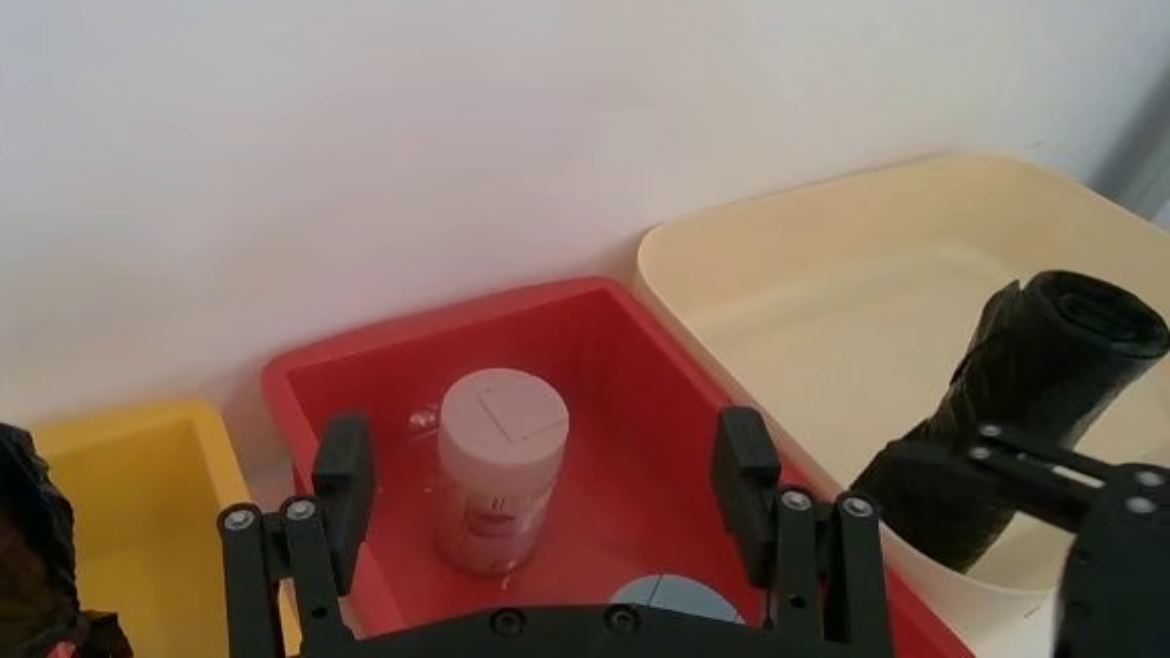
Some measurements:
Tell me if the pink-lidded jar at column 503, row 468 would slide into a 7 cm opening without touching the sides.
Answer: Yes.
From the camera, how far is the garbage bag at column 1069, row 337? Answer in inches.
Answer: I'd say 10.2 in.
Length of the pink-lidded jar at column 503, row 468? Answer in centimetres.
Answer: My estimate is 9.0 cm.
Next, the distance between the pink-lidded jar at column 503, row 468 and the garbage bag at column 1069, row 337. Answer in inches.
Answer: roughly 7.7 in
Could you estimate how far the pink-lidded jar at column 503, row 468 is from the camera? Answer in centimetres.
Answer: 29.5 cm.
